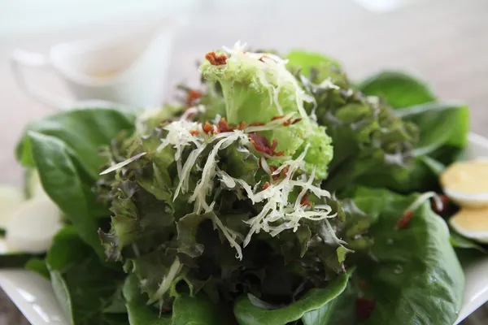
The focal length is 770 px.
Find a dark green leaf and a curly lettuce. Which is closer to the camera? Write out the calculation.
Dark green leaf: pixel (66, 185), depth: about 39.0 cm
Curly lettuce: pixel (268, 102), depth: about 34.4 cm
Depths: 34.4 < 39.0
Answer: curly lettuce
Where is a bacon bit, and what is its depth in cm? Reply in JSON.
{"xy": [263, 145], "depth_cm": 34.0}
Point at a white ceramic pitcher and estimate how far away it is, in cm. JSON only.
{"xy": [105, 68], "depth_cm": 57.3}
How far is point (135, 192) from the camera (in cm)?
34.0
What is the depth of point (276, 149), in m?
0.34
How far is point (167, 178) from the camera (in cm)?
34.0
